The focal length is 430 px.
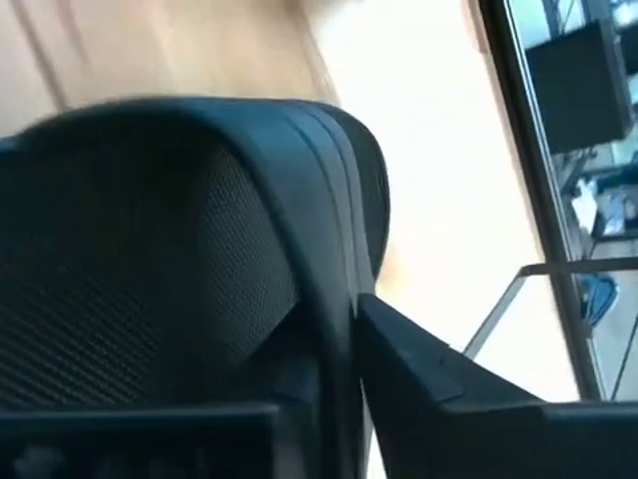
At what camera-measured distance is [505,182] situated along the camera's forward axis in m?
0.365

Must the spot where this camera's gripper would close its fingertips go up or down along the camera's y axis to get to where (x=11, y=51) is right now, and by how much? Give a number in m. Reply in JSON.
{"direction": "up", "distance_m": 0.073}

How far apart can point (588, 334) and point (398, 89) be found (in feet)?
1.053

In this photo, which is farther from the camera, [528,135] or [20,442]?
[528,135]

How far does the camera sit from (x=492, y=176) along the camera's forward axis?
349 mm

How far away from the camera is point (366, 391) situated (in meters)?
0.095

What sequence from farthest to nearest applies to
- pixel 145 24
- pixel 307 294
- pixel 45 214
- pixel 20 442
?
pixel 145 24
pixel 45 214
pixel 307 294
pixel 20 442

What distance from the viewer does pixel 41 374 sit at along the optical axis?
107 millimetres

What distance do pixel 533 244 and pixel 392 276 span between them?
0.221 meters

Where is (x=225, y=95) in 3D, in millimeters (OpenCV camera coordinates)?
(-38, -58, 174)

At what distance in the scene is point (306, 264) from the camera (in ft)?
0.285

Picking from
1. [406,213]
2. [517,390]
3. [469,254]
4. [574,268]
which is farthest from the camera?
[574,268]

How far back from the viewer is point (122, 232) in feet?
0.401

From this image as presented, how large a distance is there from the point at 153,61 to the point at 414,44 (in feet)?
0.628

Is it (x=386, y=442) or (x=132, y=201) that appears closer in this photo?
(x=386, y=442)

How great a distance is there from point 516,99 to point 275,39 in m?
0.287

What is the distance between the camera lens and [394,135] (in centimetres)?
25.6

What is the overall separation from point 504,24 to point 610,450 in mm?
432

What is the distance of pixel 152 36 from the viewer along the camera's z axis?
6.06 inches

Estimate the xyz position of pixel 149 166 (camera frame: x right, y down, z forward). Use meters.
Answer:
(-0.049, -0.021, 0.123)

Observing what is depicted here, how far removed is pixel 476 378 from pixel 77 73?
142 mm

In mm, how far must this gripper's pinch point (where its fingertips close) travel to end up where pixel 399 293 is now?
139

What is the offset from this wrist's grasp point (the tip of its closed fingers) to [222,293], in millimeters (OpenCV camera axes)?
(-38, -2, 22)

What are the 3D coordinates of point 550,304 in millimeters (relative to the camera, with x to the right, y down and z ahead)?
(219, 61, 410)

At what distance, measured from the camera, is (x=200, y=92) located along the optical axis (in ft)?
0.544

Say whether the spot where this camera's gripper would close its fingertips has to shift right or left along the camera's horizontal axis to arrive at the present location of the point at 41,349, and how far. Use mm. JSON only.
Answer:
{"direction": "left", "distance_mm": 79}

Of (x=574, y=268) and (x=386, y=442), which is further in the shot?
(x=574, y=268)
